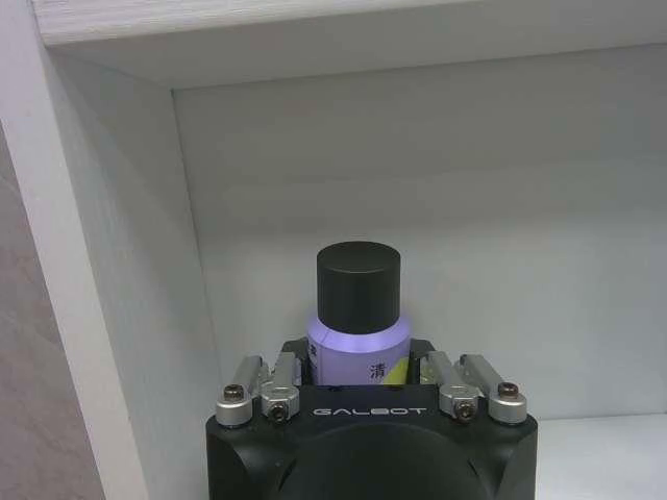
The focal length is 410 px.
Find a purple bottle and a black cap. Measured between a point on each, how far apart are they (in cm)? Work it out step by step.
Purple bottle: at (357, 333), depth ≈ 16.9 cm
Black cap: at (357, 271), depth ≈ 16.3 cm
Gap in the image plane ≈ 2.6 cm
Depth gap = 16.9 − 16.3 = 0.6 cm
Straight-line distance = √(gap in the image plane² + depth gap²) = √(2.6² + 0.6²) = 2.7 cm
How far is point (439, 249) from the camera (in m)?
0.23
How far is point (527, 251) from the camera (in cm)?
22.6
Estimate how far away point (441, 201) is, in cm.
22.2
